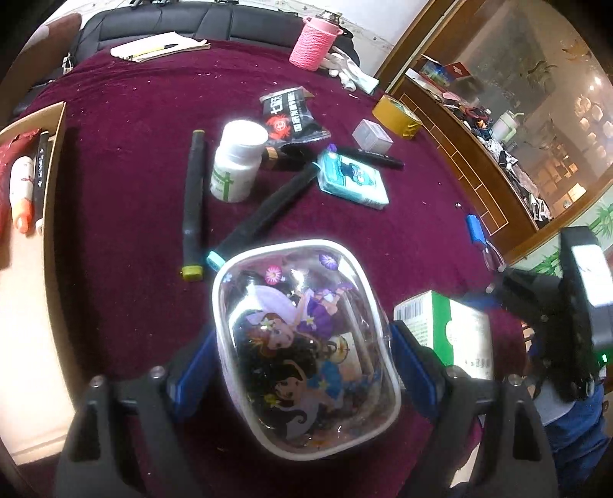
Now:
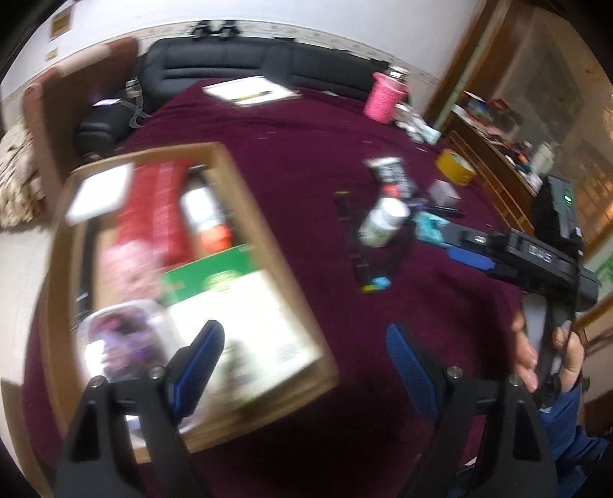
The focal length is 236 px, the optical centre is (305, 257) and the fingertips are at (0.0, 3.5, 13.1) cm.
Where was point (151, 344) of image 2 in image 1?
out of view
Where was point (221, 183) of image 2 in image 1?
[50, 149]
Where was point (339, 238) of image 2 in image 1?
[177, 192]
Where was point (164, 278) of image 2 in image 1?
out of view
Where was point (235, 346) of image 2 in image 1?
out of view
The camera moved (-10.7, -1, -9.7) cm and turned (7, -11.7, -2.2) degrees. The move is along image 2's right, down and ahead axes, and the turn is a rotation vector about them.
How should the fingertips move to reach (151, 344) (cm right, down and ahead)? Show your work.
Match in image 1: out of view, so can't triangulate
Estimated depth ≈ 12.5 cm
Right of the camera ≈ -10.4 cm
Down from the camera ≈ 5.8 cm
Offset = (right, down, depth) - fingertips = (-10.4, 5.8, 12.5) - (0.0, 3.5, 13.1) = (-10.4, 2.3, -0.6) cm
Between the fingers? no
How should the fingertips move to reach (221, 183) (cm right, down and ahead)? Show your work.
Match in image 1: (50, 149)
Lens distortion: too large to triangulate
Estimated depth ≈ 26.7 cm
Right of the camera ≈ -10.4 cm
Down from the camera ≈ -9.2 cm
Offset = (right, down, depth) - fingertips = (-10.4, -9.2, 26.7) - (0.0, 3.5, 13.1) = (-10.4, -12.7, 13.6) cm
Between the fingers? no
